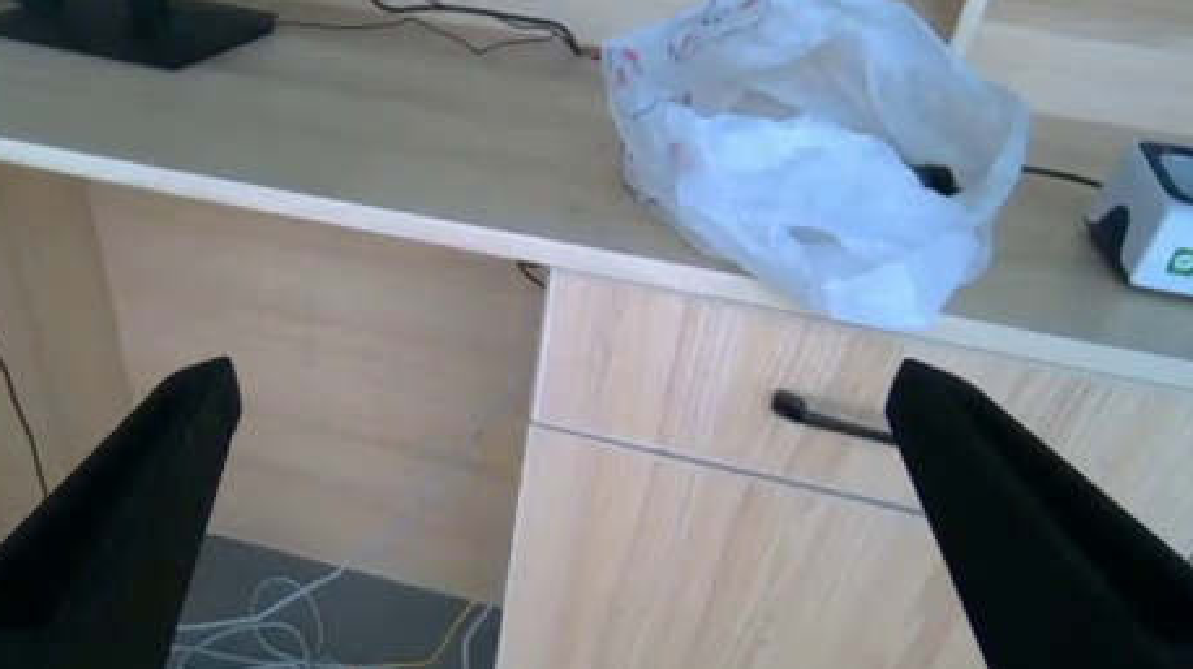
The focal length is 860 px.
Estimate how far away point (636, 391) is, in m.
0.59
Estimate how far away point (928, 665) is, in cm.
66.8
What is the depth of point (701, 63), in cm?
64.0
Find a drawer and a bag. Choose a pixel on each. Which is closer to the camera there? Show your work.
Drawer: at (668, 365), depth ~ 57.2 cm
Bag: at (795, 92), depth ~ 68.7 cm
Depths: 57.2 < 68.7
Closer to the camera: drawer
